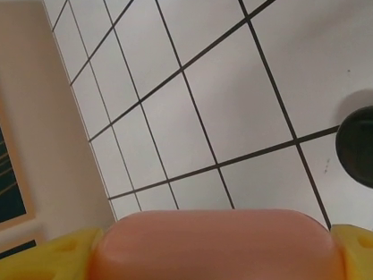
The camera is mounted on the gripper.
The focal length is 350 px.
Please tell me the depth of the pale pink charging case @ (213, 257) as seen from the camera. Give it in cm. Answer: 7.6
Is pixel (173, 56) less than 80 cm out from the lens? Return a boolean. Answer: True
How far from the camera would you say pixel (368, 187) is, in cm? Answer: 22.1
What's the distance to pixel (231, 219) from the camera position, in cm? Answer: 8.3
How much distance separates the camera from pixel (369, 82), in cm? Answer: 20.1
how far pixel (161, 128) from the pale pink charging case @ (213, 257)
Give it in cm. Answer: 33.2
